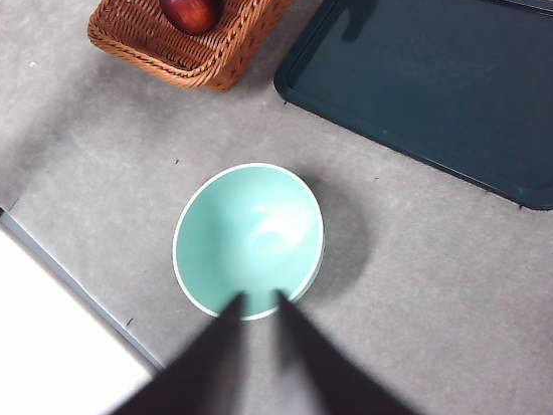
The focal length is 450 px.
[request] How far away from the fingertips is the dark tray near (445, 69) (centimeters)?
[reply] Roughly 32.5cm.
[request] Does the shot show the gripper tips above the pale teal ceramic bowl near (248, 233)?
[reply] No.
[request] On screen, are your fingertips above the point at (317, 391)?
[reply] Yes.
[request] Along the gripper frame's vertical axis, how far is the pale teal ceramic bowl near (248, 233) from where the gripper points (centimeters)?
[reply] Go 9.7cm down.
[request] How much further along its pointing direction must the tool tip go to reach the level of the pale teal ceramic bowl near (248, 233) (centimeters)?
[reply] Roughly 24.5cm ahead of the tips.
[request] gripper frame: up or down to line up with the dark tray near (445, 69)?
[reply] You'd move up.
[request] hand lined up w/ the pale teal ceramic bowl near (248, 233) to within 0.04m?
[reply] no
